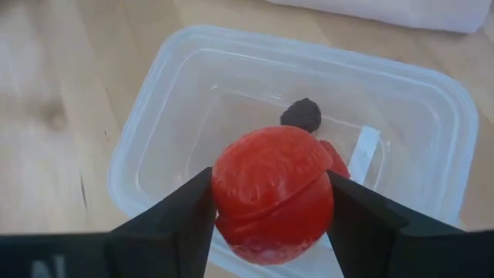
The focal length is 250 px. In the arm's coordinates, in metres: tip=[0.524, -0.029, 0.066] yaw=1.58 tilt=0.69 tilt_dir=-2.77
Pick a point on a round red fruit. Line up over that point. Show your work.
Round red fruit: pixel (272, 192)
Going straight down, the gripper lands at: (273, 182)
Error right in the image ~ 0.006 m
Error up in the image ~ -0.006 m
Image right, in the arm's axes = (cos(yaw), sin(yaw)) = (cos(1.58), sin(1.58)) = (-0.009, 1.000)
Image up, in the arm's axes = (-sin(yaw), cos(yaw)) = (-1.000, -0.009)
Move = error right * image right + error up * image up = 0.006 * (-0.009, 1.000) + (-0.006) * (-1.000, -0.009) = (0.006, 0.006) m
Target = tip + move = (0.524, -0.029) + (0.006, 0.006) = (0.530, -0.023) m
Length of the move = sqrt(0.006**2 + 0.006**2) = 0.008 m
Lined up to begin with (within 0.02 m)? 0.008 < 0.02, so yes
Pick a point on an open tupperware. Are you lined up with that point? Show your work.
Open tupperware: pixel (193, 100)
Going straight down, the gripper lands at: (273, 182)
Error right in the image ~ -0.065 m
Error up in the image ~ 0.066 m
Image right, in the arm's axes = (cos(yaw), sin(yaw)) = (cos(1.58), sin(1.58)) = (-0.009, 1.000)
Image up, in the arm's axes = (-sin(yaw), cos(yaw)) = (-1.000, -0.009)
Move = error right * image right + error up * image up = -0.065 * (-0.009, 1.000) + 0.066 * (-1.000, -0.009) = (-0.065, -0.066) m
Target = tip + move = (0.524, -0.029) + (-0.065, -0.066) = (0.459, -0.095) m
Length of the move = sqrt((-0.065)**2 + (-0.066)**2) = 0.093 m
Lined up (within 0.02 m)? 0.093 >= 0.02, so no
